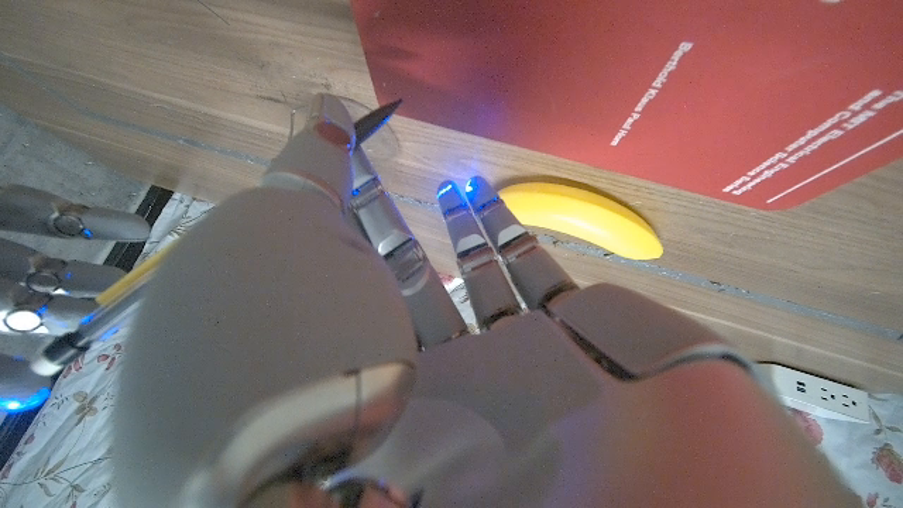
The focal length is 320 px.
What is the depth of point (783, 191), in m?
0.158
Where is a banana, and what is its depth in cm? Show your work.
Pixel: (556, 206)
Edges: (501, 189), (659, 241)
Size in the image = √((659 - 501)² + (241 - 189)²) = 166 px
Actual size ≈ 14.0 cm
Distance from the camera = focal length × actual size / size in the image = 320 × 14.0 / 166 = 27.0 cm
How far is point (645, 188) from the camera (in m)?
0.240
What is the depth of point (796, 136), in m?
0.132
